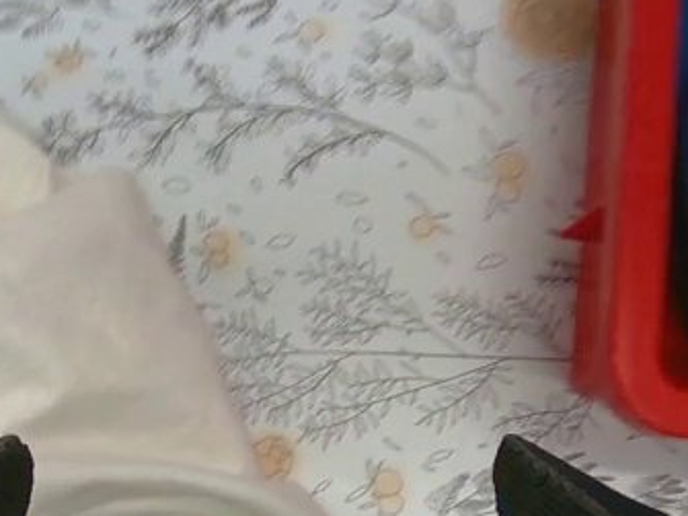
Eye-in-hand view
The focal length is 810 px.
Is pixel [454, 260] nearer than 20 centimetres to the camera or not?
no
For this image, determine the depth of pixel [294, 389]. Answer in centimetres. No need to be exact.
29
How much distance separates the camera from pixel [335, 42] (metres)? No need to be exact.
0.33
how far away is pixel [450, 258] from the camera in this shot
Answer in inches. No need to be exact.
12
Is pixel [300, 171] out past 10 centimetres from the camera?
yes
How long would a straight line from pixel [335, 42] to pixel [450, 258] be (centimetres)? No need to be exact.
10
